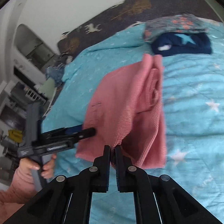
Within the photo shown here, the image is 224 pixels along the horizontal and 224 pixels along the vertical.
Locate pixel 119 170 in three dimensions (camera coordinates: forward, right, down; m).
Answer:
(0.074, 0.006, 0.046)

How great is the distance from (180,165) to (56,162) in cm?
30.4

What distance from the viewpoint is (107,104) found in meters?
0.21

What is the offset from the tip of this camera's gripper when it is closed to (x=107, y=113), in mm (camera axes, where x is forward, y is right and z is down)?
(69, -10, -45)

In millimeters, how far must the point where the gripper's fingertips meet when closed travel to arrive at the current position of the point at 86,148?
98

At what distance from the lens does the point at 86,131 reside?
19.3 cm

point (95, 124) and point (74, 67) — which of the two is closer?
point (95, 124)

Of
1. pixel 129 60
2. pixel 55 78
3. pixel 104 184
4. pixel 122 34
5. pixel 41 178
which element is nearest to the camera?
pixel 104 184

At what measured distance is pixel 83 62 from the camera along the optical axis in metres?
0.97

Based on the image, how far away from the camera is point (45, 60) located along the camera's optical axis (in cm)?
293.6

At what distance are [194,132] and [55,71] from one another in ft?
4.87

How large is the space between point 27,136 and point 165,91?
27.6 centimetres

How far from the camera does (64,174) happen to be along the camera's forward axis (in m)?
0.21

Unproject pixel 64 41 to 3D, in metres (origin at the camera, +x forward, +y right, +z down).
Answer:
(1.150, -0.662, -1.014)

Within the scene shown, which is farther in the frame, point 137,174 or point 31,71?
point 31,71

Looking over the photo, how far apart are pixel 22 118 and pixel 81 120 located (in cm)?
482.4

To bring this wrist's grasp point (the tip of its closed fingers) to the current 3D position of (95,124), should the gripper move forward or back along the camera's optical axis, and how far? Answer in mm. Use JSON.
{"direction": "forward", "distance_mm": 82}

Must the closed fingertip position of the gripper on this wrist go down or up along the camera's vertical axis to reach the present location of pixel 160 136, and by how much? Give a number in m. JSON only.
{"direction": "up", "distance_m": 0.020}

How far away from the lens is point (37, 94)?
10.963ft

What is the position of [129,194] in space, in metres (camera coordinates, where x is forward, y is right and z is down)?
(0.121, 0.026, 0.120)

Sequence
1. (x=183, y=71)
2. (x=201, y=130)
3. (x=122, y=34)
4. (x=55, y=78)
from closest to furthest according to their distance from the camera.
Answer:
1. (x=201, y=130)
2. (x=183, y=71)
3. (x=122, y=34)
4. (x=55, y=78)

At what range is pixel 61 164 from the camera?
0.788ft

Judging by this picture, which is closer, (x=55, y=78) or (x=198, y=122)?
(x=198, y=122)

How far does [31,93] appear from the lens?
319.3cm

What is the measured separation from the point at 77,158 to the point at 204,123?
0.869 ft

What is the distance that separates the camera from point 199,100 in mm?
141

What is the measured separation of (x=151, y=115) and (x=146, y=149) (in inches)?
1.69
